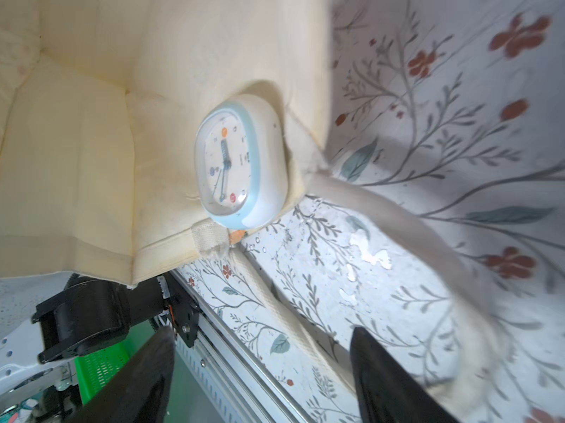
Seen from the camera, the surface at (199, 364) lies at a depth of 0.35 meters.
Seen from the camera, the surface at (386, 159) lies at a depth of 0.15 meters.
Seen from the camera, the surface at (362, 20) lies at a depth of 0.15 meters.
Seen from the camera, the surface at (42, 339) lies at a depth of 0.26 meters.
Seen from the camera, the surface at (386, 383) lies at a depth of 0.07 meters.
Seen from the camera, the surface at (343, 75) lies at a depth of 0.16 meters.
